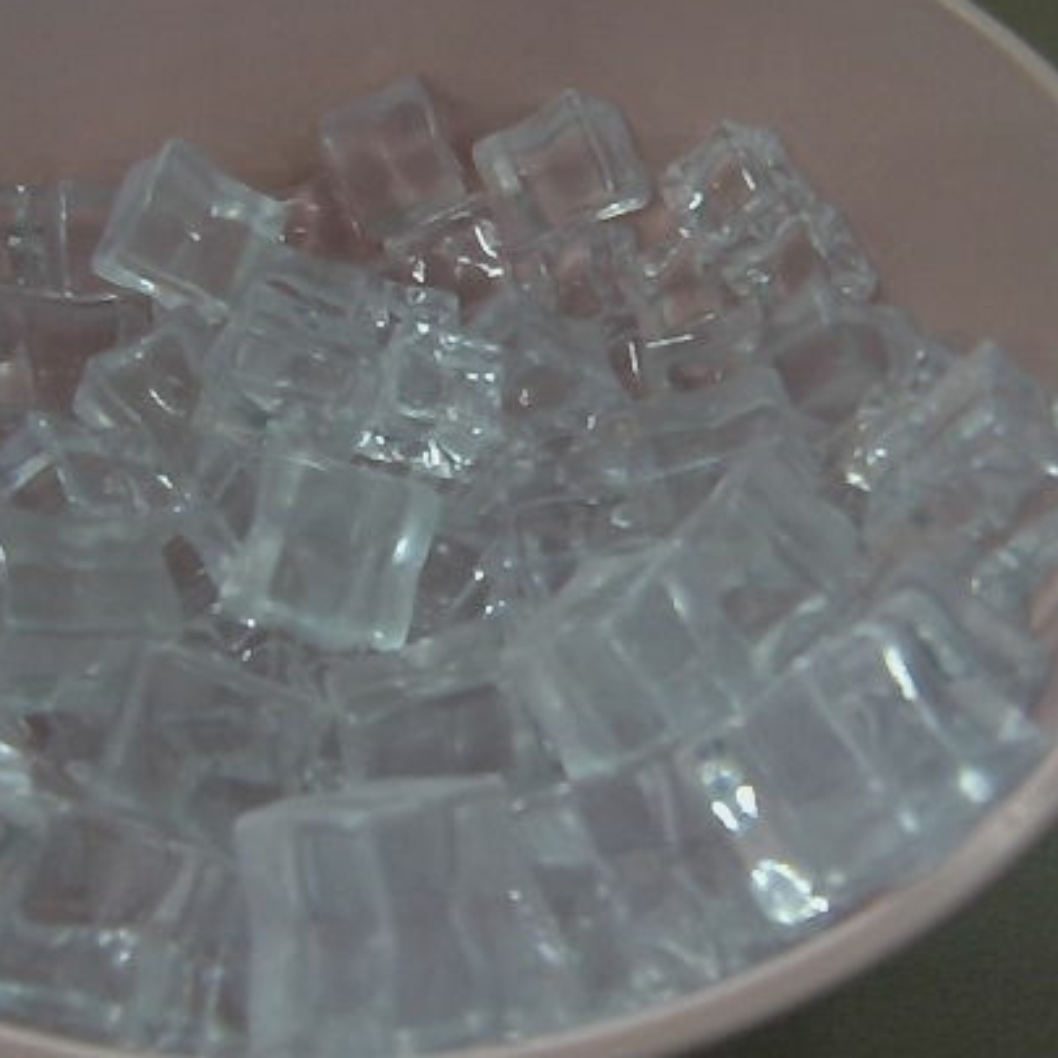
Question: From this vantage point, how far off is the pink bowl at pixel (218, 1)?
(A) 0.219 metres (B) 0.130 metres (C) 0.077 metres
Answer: (A) 0.219 metres

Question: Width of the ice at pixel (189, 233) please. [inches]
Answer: 1.0 inches

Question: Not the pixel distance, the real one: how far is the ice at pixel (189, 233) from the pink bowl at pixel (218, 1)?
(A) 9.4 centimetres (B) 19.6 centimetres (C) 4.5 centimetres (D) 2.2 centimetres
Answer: (C) 4.5 centimetres

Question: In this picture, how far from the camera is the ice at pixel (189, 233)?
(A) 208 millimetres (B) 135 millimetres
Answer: (A) 208 millimetres

